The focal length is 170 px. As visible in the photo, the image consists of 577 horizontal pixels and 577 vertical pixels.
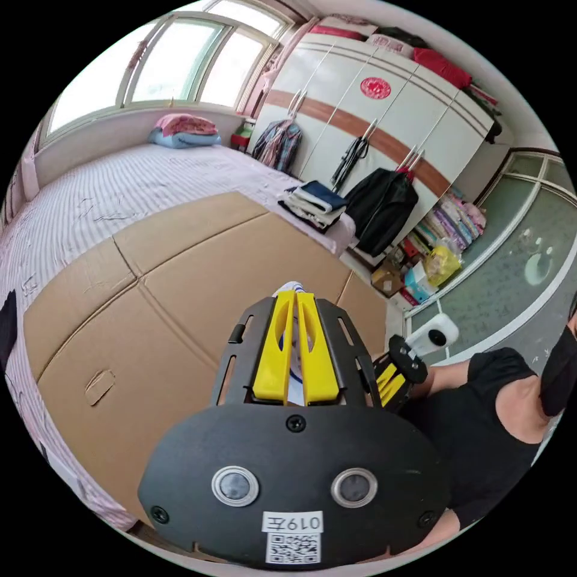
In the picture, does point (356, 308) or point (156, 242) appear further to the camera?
point (356, 308)

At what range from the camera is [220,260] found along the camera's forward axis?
0.436 m

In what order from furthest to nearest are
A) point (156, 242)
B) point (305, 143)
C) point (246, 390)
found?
point (305, 143) > point (156, 242) > point (246, 390)

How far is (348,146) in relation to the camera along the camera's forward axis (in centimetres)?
125.2

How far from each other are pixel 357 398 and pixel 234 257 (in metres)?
0.466

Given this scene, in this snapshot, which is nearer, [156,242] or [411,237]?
[156,242]

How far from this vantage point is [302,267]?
55.2cm

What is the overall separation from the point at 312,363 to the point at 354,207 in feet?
5.814

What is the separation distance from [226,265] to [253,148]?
7.095 ft

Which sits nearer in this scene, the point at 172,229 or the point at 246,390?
the point at 246,390

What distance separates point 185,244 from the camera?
1.399 ft

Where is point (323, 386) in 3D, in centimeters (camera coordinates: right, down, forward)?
(1.4, 3.9, 6.4)

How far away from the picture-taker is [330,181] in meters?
1.576

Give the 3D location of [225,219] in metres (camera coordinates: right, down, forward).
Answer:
(-0.237, -0.267, 0.561)

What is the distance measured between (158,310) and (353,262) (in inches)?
75.45

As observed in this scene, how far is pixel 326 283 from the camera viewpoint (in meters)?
0.553

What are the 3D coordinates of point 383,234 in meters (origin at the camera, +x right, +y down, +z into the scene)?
(0.928, -0.574, 1.474)

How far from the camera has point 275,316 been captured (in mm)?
99

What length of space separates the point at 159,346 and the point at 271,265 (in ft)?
1.184

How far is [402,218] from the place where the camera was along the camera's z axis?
130.7cm

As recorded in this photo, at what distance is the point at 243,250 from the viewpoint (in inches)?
19.30

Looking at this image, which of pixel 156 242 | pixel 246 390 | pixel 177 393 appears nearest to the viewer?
pixel 246 390

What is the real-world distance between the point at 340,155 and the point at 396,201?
0.736 m
